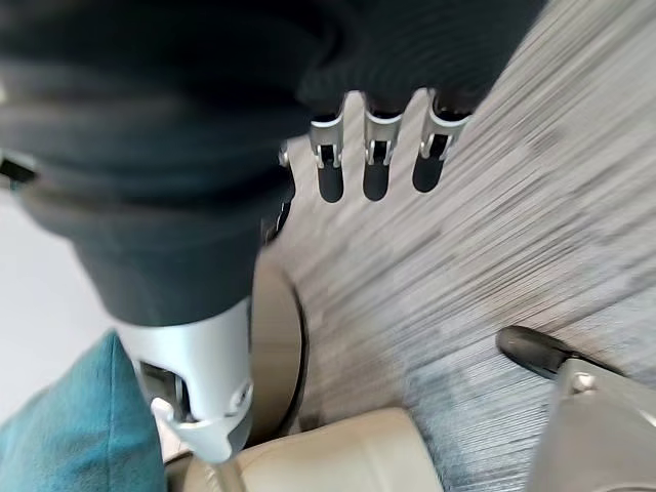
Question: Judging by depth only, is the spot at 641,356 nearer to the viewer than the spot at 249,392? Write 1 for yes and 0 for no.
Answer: 0

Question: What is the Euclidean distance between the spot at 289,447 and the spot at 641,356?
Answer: approximately 508 mm

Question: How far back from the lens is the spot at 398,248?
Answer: approximately 756 mm

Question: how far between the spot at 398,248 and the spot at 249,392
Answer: approximately 709 mm

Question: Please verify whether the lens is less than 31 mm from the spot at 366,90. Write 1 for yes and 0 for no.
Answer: 0

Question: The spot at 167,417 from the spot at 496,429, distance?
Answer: approximately 655 mm

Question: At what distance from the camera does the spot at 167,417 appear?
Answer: approximately 72 mm

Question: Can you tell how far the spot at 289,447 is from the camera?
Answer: approximately 452 mm

